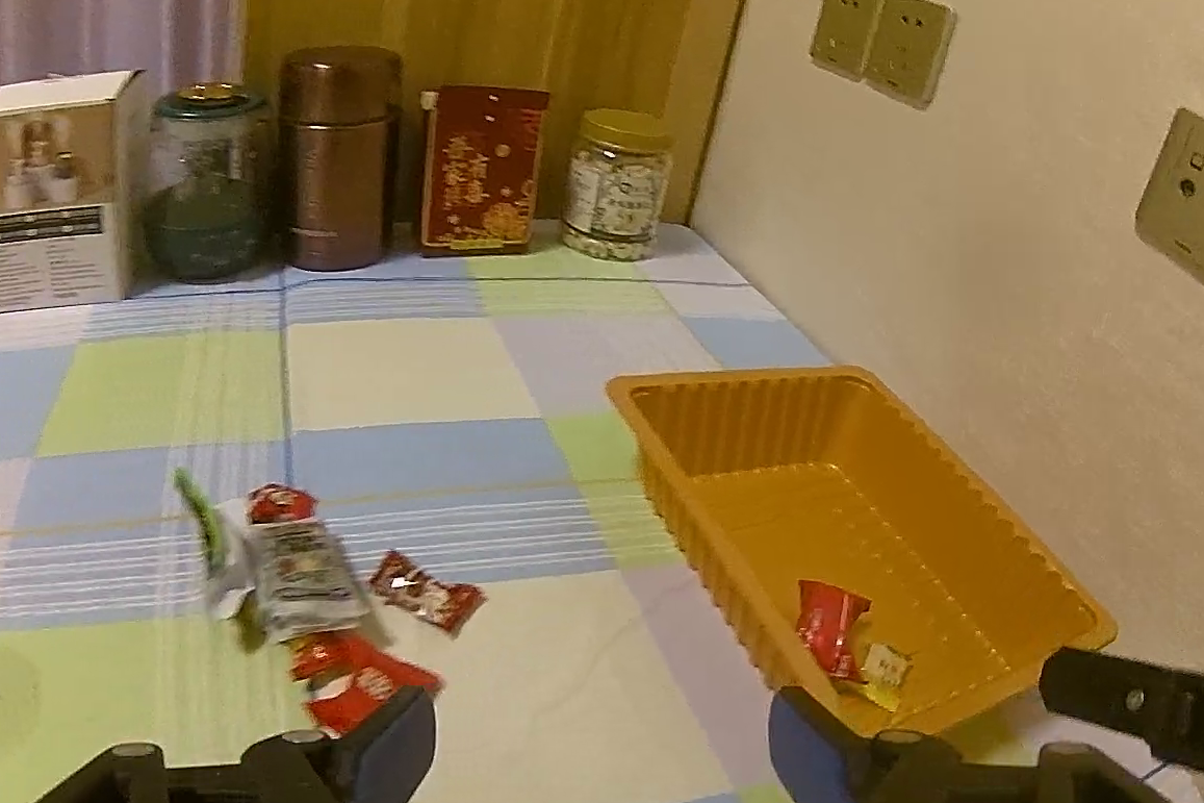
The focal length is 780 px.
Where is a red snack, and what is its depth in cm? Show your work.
Position in the image: (403, 582)
Opposite edges: (379, 565), (471, 614)
Size in the image = √((471 − 379)² + (614 − 565)²) = 104 px
Real size ≈ 5.3 cm
Distance = focal length × real size / size in the image = 780 × 5.3 / 104 = 39.8 cm
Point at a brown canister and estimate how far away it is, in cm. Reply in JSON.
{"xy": [339, 98], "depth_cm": 55.8}
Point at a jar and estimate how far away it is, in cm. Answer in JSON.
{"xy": [622, 155], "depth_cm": 68.9}
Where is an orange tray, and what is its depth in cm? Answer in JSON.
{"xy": [778, 475], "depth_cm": 52.7}
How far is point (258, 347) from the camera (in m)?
0.541
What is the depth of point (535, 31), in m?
0.659
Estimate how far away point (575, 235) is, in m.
0.747
